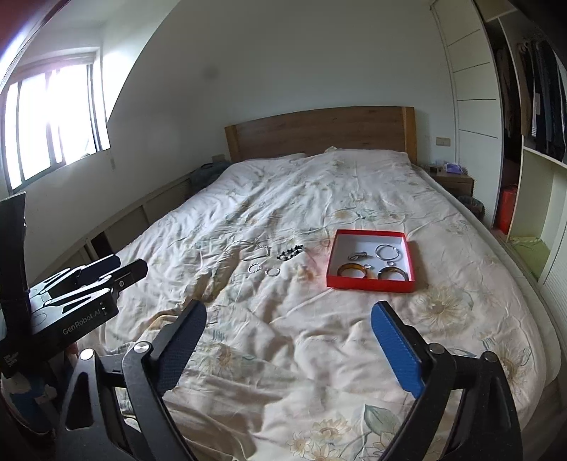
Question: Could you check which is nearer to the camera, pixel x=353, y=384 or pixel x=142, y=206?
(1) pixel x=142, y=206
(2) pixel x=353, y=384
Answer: (2)

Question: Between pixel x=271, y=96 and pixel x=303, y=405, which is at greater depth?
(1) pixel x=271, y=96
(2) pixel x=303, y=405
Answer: (1)

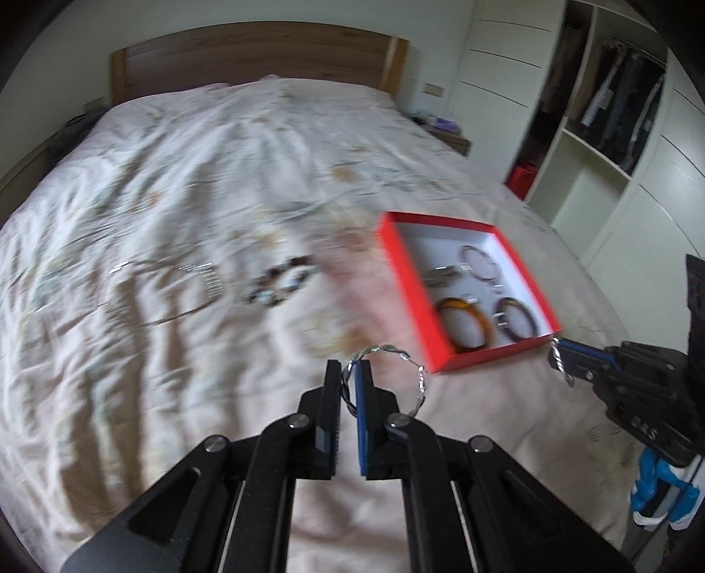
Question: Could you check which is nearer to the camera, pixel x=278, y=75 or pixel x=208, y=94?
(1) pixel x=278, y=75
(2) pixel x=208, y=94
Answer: (2)

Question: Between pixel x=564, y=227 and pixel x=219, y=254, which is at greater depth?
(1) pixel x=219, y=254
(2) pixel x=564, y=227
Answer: (2)

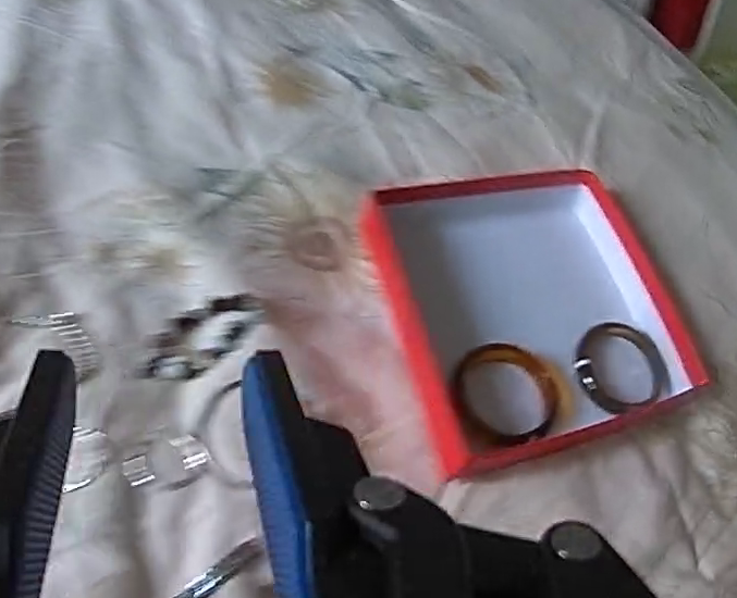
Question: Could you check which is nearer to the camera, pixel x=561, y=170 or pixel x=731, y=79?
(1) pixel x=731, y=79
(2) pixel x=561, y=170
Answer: (2)

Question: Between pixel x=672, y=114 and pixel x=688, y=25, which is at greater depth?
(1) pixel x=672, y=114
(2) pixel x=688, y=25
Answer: (2)

